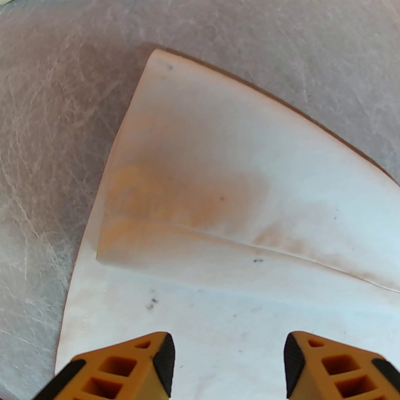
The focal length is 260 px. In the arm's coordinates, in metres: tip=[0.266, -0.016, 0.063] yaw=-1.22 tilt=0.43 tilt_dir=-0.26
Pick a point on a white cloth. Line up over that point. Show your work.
White cloth: at (245, 195)
Spot straight below the gripper: (183, 276)
Offset right in the image ≈ 0.037 m
Offset up in the image ≈ 0.045 m
Image right, in the arm's axes = (cos(yaw), sin(yaw)) = (cos(-1.22), sin(-1.22)) = (0.344, -0.939)
Image up, in the arm's axes = (-sin(yaw), cos(yaw)) = (0.939, 0.344)
Move = offset right * image right + offset up * image up = 0.037 * (0.344, -0.939) + 0.045 * (0.939, 0.344) = (0.055, -0.019) m
New position = tip + move = (0.266, -0.016) + (0.055, -0.019) = (0.321, -0.035) m
Distance to move = sqrt(0.055^2 + (-0.019)^2) = 0.058 m
Already lined up (within 0.02 m)? 0.058 >= 0.02, so no
